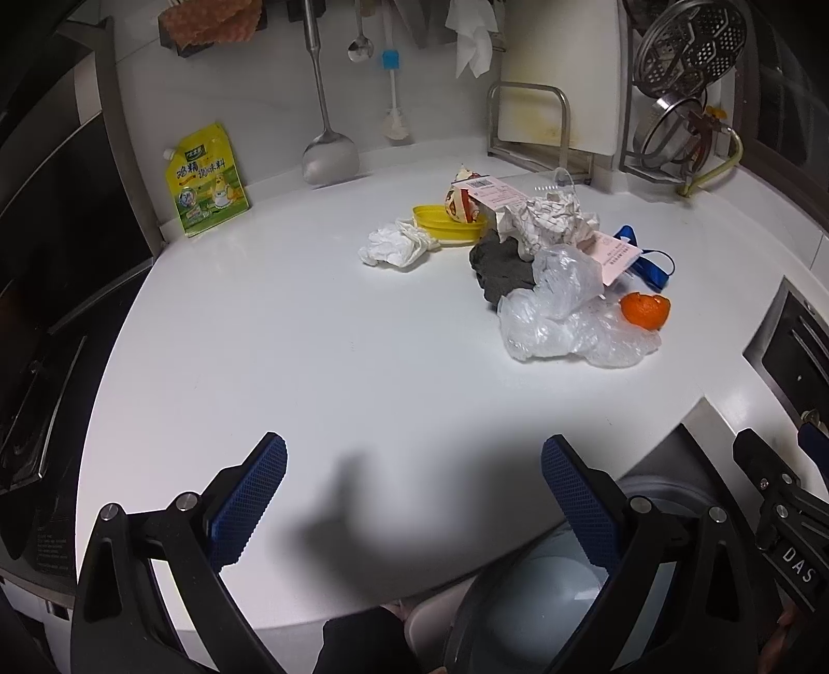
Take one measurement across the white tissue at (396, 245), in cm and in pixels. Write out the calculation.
True size: about 6.2 cm
Edges: (363, 262), (425, 231)
Size in pixels = sqrt((425 - 363)^2 + (262 - 231)^2) = 69 px
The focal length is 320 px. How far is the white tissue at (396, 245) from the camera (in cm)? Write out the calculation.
Distance from the camera = focal length * true size / size in pixels = 320 * 6.2 / 69 = 28.8 cm
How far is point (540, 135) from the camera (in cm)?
41.6
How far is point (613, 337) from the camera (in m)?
0.179
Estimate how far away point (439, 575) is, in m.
0.112
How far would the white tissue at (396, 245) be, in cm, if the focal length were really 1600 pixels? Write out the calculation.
Distance from the camera = focal length * true size / size in pixels = 1600 * 6.2 / 69 = 143.8 cm
